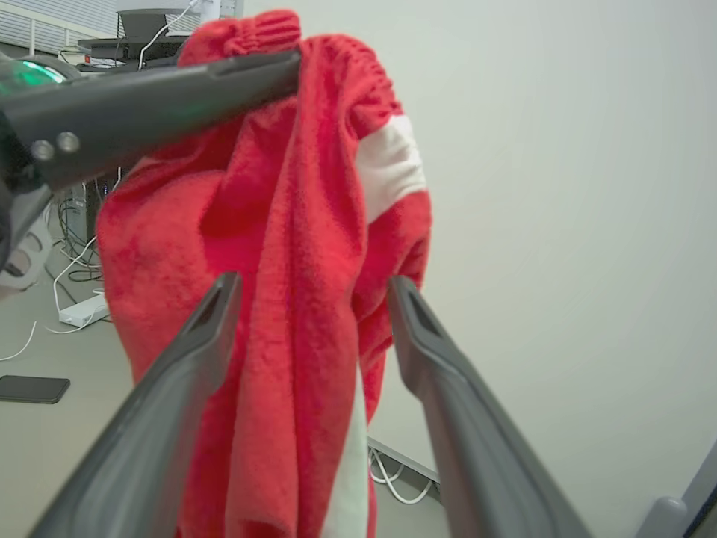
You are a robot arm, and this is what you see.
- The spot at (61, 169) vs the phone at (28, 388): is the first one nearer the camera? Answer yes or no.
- Yes
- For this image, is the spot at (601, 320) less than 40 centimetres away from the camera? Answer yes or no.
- No
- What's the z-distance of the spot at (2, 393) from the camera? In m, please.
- 0.743 metres
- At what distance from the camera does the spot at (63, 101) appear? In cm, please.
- 7.3 centimetres
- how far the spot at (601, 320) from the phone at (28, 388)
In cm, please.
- 118.8 centimetres
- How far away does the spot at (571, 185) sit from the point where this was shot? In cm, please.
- 56.4 centimetres
